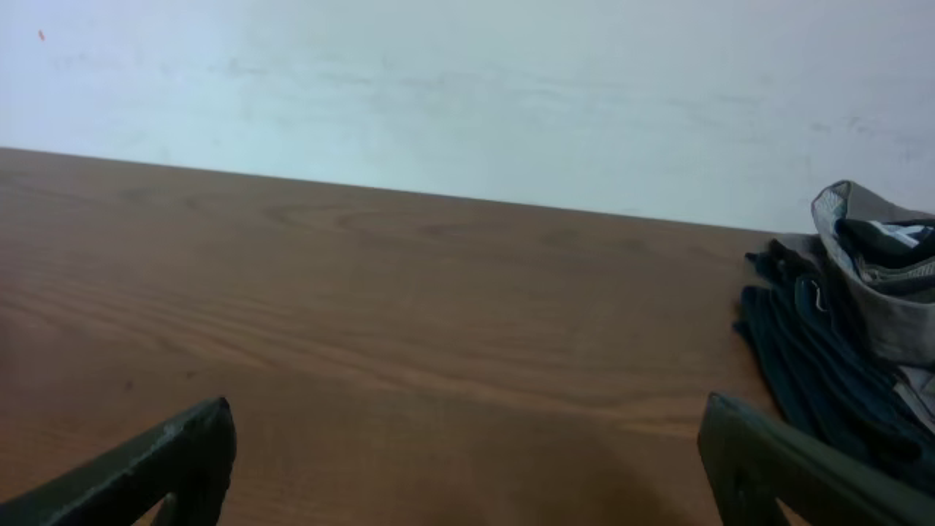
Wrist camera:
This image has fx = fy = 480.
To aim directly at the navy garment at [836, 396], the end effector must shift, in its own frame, down.
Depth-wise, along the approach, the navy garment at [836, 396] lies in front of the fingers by 6.6 inches.
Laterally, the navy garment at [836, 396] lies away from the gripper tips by 9.3 inches to the right.
